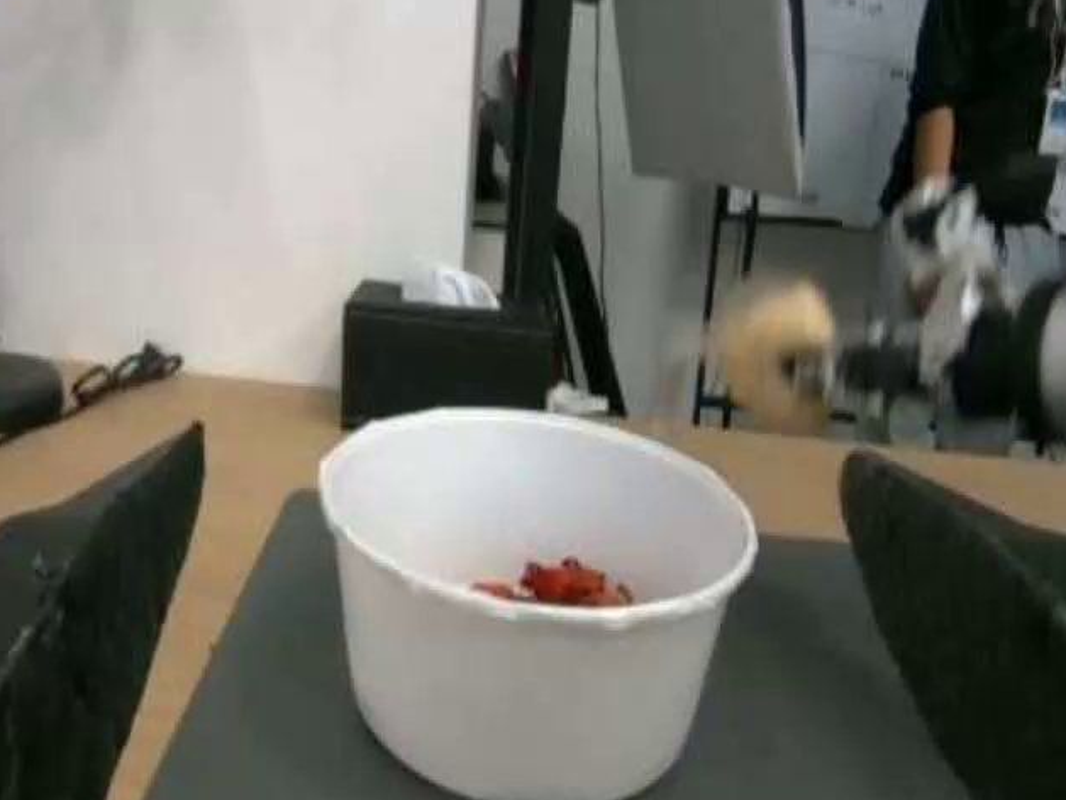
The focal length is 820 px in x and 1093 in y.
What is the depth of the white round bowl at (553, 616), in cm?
37.8
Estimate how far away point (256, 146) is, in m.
0.864
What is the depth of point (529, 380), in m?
0.787
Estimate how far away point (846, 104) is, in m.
2.683
